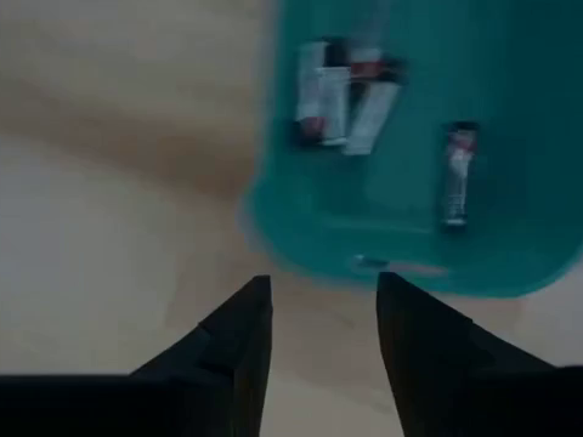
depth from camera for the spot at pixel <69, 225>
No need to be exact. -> Approx. 19 centimeters
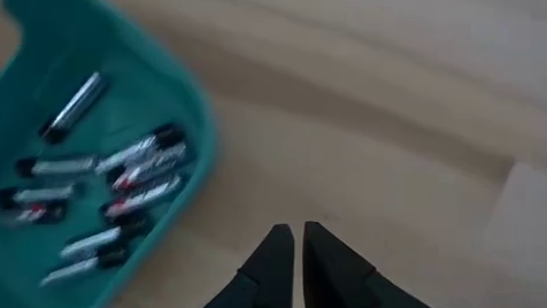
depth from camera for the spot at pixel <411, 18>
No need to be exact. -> Approx. 18 centimeters
